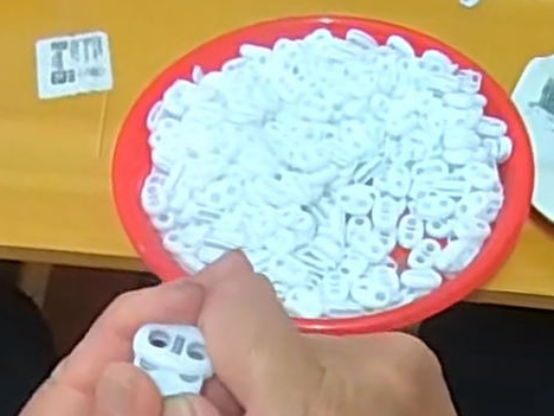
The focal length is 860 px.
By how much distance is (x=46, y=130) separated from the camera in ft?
1.883

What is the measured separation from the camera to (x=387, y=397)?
0.687ft

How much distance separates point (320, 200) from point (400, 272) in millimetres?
61

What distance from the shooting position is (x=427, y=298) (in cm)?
44.6

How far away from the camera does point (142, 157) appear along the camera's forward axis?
508 millimetres

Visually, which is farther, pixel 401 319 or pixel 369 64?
pixel 369 64

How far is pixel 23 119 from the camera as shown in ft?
1.890

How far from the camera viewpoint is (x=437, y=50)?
0.546 meters

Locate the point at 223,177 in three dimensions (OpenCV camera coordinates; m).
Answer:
(-0.030, -0.016, 0.489)

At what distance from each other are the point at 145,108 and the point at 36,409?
1.041ft

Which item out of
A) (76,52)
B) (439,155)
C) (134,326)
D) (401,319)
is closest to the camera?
(134,326)

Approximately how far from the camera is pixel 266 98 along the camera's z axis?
0.514m

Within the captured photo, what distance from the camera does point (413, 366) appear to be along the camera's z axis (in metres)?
0.221

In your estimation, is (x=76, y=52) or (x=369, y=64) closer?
(x=369, y=64)

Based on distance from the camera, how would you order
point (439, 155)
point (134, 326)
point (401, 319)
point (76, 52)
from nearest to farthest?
point (134, 326)
point (401, 319)
point (439, 155)
point (76, 52)

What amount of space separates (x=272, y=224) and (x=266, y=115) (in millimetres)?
72

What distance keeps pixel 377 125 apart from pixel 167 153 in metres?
0.123

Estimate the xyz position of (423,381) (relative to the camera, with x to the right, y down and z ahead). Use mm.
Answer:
(38, 45, 220)

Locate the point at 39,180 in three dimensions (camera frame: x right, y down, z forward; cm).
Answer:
(-15.1, -1.6, 56.4)

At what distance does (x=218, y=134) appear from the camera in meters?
0.502

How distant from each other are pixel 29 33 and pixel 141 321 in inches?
18.27

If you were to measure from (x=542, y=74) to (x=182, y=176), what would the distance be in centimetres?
23.3

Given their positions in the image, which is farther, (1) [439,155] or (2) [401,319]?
(1) [439,155]
